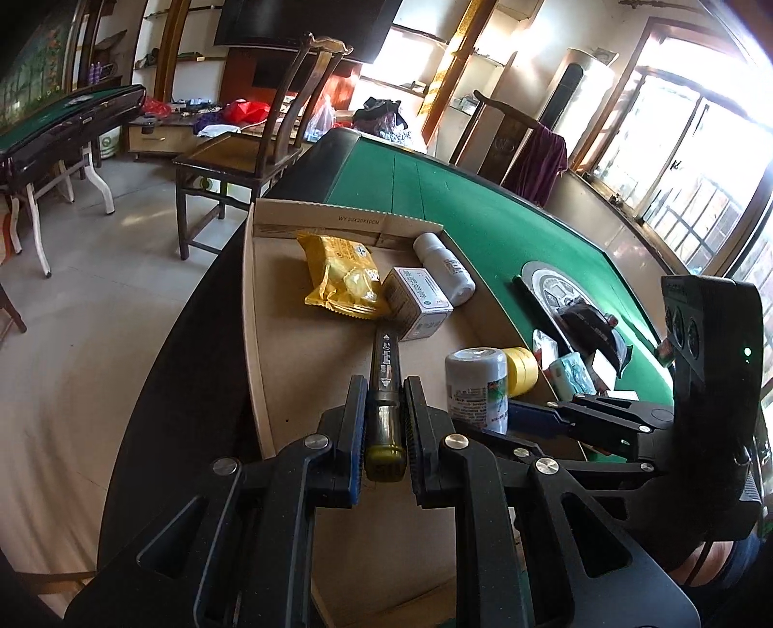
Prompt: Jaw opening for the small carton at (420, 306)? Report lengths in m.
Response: The small carton at (420, 306): about 0.042 metres.

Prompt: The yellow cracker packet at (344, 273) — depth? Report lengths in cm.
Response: Roughly 21.2 centimetres from the viewpoint.

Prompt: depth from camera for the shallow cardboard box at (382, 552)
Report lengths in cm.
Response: Close to 12.8 centimetres.

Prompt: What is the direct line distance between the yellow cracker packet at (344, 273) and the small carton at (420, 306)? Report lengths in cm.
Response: It comes to 5.9 centimetres.

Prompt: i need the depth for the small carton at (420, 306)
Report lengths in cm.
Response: Around 20.9 centimetres.

